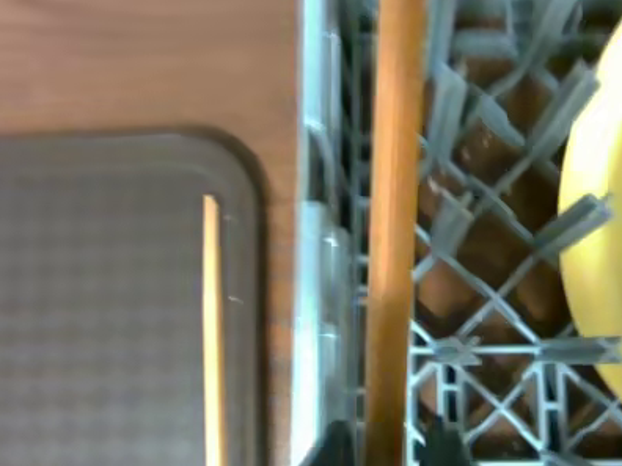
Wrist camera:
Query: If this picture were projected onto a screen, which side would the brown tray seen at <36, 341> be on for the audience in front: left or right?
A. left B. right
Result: A
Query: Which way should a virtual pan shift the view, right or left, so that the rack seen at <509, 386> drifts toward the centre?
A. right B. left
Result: A
